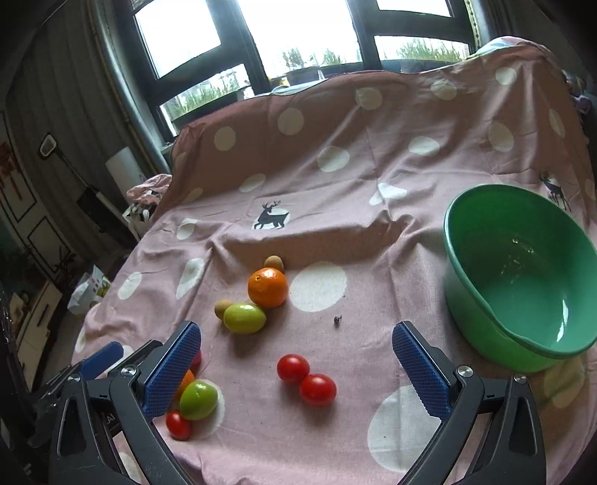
[request] By how much does the camera's distance to the spot at column 119, row 282 exceed its distance to the spot at column 376, row 295 in cm? A rough figure will do. Answer in JSON.
[reply] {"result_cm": 16}
[request] Distance of the spot at column 270, row 411 from the lens in cm? A rough figure will do. Answer in JSON.
[reply] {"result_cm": 17}
[request] Is it the spot at column 418, row 423 or the spot at column 362, row 237 that's farther from the camera? Answer in JSON.
[reply] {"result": "spot at column 362, row 237"}
[request] Camera distance of the spot at column 423, row 294 in cm? A rough figure will do. Answer in JSON.
[reply] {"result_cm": 18}
[request] Need depth of the spot at column 241, row 161 from the camera. Measure in cm. A rough figure will do. Answer in JSON.
[reply] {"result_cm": 54}
[request] how far the spot at column 362, row 237 from the spot at column 270, row 411
Measure in cm. A rough figure will do. Answer in JSON.
[reply] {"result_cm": 21}
